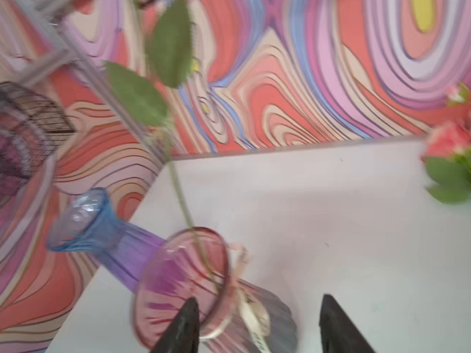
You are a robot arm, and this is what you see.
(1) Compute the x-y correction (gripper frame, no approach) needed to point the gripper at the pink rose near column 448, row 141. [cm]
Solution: Move 30.9 cm to the right and 4.6 cm down.
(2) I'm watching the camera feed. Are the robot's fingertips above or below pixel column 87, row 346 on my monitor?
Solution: In the image, the robot's fingertips are above pixel column 87, row 346.
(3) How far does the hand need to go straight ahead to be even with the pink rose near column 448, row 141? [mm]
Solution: It's 294 mm.
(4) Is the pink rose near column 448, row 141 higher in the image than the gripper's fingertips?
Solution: Yes.
